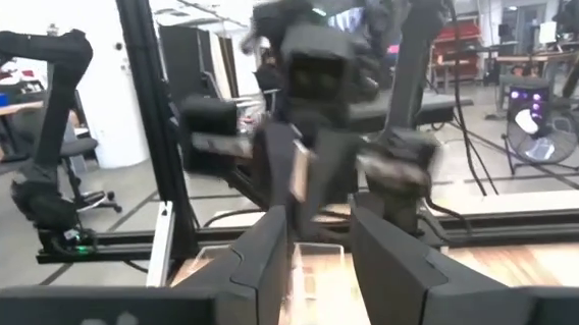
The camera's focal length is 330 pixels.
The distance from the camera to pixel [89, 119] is 12 ft.
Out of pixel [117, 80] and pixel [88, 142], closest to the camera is pixel [88, 142].
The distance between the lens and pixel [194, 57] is 12 ft.
